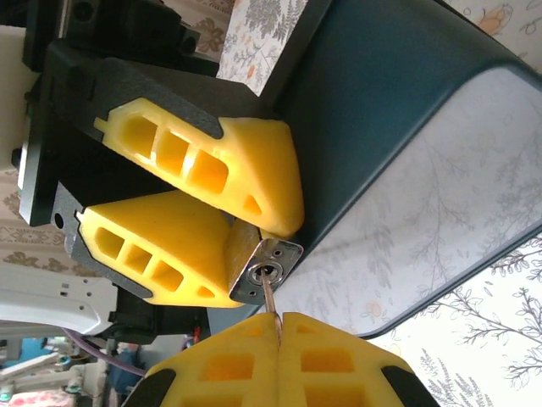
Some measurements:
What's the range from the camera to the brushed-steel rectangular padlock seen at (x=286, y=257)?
0.103 m, roughly.
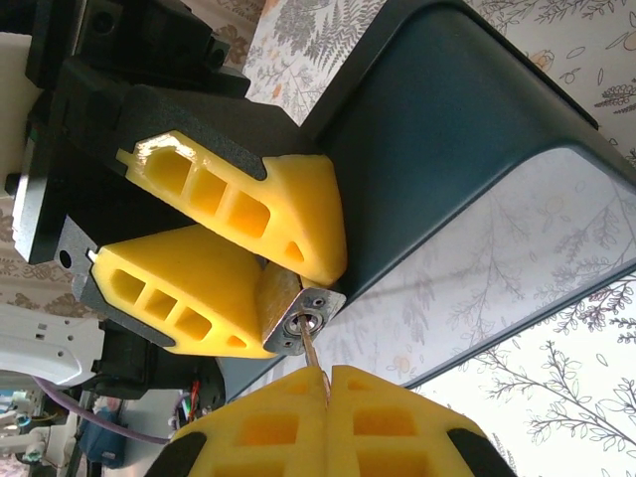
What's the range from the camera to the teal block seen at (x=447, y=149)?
0.096 m, roughly.
